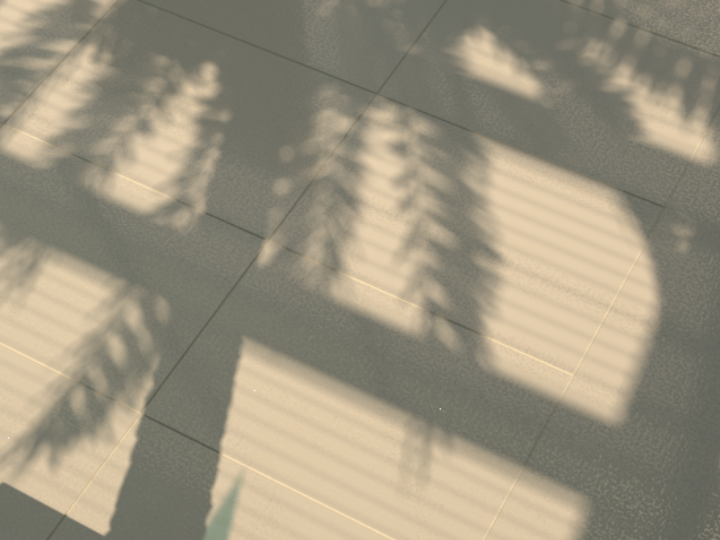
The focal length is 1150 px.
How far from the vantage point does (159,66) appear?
4603mm

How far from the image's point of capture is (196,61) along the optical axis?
463 cm

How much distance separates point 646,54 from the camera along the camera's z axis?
4.80 metres

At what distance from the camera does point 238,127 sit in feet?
14.5

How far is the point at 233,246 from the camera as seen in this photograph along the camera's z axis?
406 centimetres

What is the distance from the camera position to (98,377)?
3.67m

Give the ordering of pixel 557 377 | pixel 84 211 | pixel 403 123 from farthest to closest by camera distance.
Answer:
pixel 403 123 → pixel 84 211 → pixel 557 377

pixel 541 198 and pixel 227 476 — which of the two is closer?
pixel 227 476

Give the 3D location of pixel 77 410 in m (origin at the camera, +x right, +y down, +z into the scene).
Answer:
(-0.90, 0.43, 3.59)

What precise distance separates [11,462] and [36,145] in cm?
135

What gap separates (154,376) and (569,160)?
173 cm

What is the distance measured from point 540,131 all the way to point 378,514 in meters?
1.73

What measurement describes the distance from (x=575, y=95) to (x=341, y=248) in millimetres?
1162

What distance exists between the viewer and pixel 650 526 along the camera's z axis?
347 cm

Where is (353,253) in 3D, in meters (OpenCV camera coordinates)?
(-0.02, -0.05, 4.07)

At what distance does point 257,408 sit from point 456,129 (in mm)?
1421

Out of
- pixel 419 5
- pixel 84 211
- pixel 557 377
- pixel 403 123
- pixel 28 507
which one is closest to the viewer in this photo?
pixel 28 507

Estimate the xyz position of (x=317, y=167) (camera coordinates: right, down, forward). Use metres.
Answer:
(-0.16, -0.36, 4.32)

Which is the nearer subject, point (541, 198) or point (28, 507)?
point (28, 507)

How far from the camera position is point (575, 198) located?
4.30m

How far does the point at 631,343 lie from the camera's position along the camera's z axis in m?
3.91

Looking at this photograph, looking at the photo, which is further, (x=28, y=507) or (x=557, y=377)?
(x=557, y=377)

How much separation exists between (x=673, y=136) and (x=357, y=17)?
1299mm
